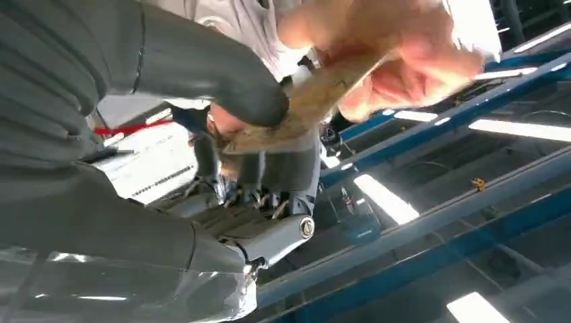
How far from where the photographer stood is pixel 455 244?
2.153 m

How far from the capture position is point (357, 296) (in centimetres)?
221.7

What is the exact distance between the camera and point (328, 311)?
2.233 metres

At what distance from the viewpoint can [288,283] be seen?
2.533 meters

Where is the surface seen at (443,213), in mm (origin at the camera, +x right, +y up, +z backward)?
(1286, -409, -2363)

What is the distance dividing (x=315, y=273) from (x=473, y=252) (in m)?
1.233

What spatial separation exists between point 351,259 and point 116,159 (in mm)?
1930

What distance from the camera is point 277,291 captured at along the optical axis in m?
2.552

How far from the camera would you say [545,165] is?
2.265 m

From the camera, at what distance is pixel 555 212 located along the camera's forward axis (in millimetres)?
2083

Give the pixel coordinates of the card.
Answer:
(317,101)

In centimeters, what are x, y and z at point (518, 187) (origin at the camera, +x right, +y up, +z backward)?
(185.6, -19.1, -230.3)

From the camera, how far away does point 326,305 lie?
2.226m
